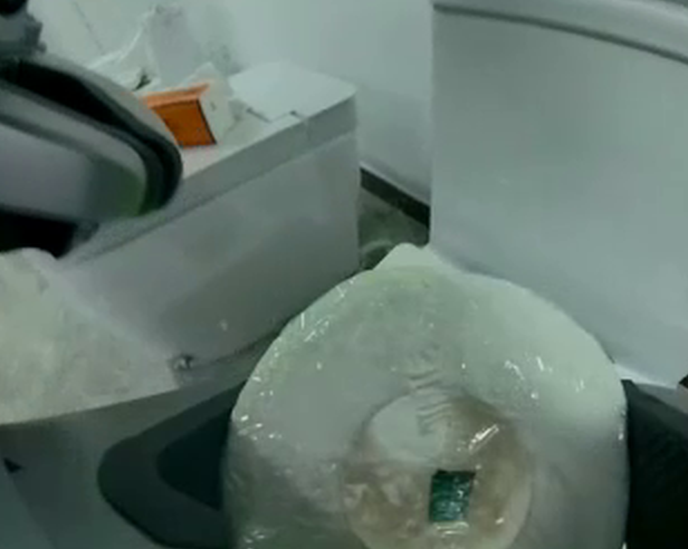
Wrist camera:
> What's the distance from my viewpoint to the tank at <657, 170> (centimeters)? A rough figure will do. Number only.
16
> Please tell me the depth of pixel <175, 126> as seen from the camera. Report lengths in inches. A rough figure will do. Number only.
21
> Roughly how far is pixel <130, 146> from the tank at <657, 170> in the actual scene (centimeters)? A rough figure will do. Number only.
28
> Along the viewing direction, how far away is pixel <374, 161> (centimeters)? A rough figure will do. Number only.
112
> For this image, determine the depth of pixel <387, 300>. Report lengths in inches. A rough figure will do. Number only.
3
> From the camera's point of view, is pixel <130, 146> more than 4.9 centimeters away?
yes
